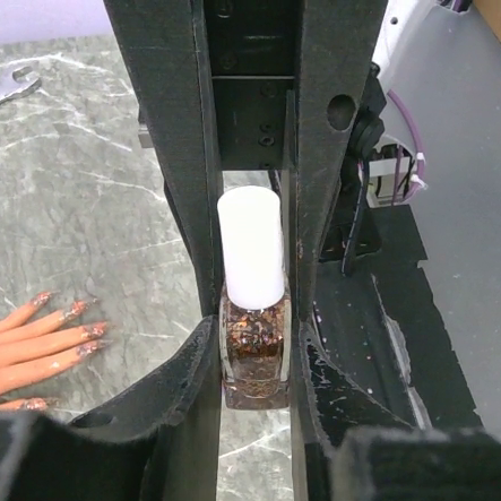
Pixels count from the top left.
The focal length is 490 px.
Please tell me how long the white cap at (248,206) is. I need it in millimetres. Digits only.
31

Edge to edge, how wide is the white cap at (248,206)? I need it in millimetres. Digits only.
15

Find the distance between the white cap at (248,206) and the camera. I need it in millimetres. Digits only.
117

